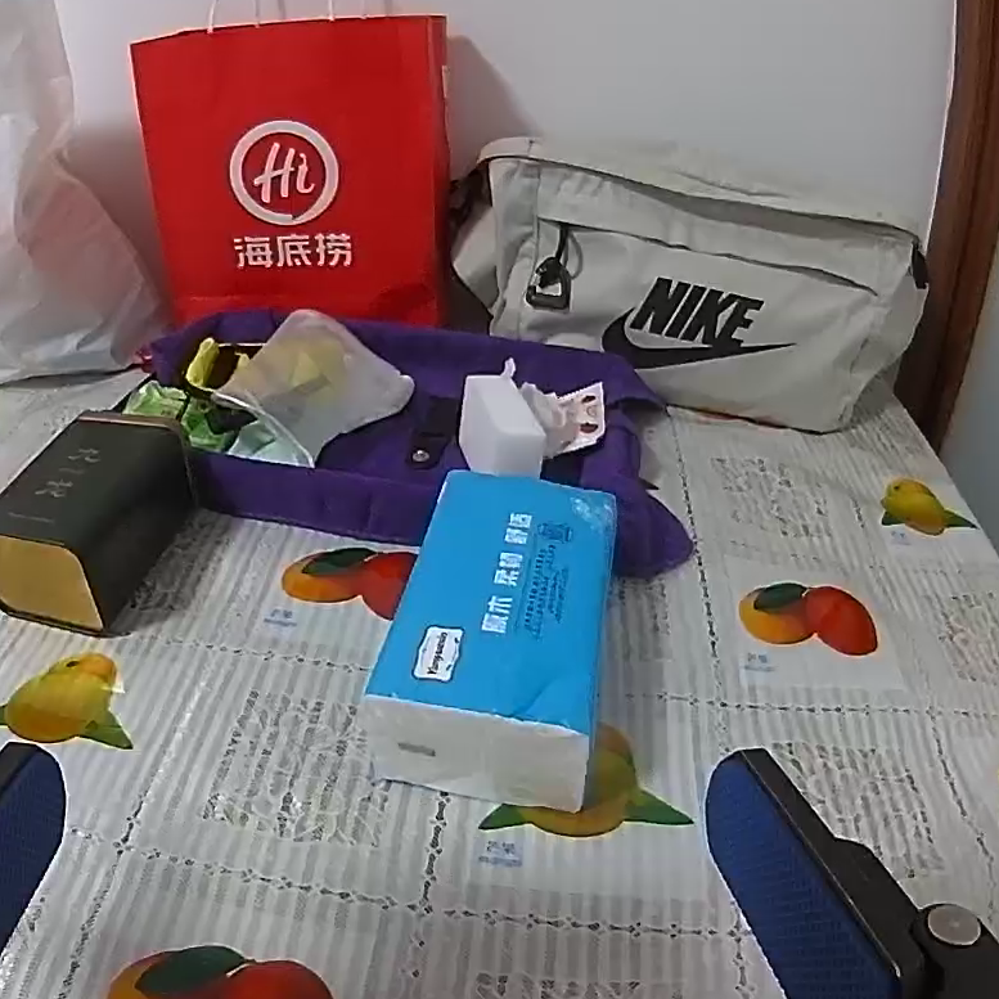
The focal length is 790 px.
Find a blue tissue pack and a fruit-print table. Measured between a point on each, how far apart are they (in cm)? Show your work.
Blue tissue pack: at (500, 639), depth ≈ 30.9 cm
Fruit-print table: at (320, 787), depth ≈ 32.2 cm
Gap across the image ≈ 9.8 cm
Depth gap = 32.2 - 30.9 = 1.3 cm
Straight-line distance = √(gap across the image² + depth gap²) = √(9.8² + 1.3²) = 9.9 cm
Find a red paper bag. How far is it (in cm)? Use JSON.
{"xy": [295, 170], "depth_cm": 55.8}
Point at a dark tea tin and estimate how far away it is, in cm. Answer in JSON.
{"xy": [82, 536], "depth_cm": 37.0}
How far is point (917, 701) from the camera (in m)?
0.336
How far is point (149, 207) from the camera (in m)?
0.692
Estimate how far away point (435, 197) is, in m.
0.565
